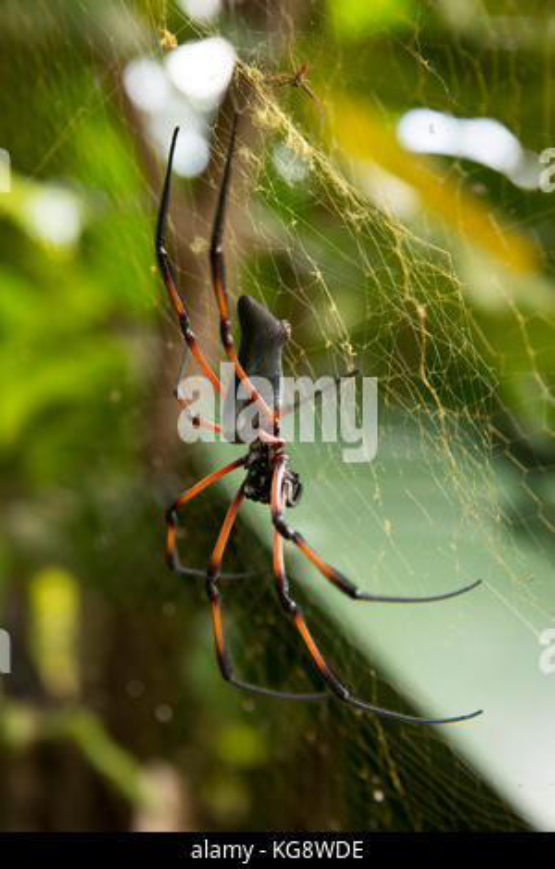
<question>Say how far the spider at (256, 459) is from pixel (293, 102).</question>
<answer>About 7.3 cm.</answer>
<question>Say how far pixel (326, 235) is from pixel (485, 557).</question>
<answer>About 6.5 cm.</answer>
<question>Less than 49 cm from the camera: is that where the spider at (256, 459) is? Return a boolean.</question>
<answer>True</answer>
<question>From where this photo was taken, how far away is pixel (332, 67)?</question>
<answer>About 19.2 cm.</answer>
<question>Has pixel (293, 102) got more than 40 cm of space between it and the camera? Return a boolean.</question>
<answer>False</answer>
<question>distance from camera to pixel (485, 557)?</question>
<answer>About 20.0 cm.</answer>
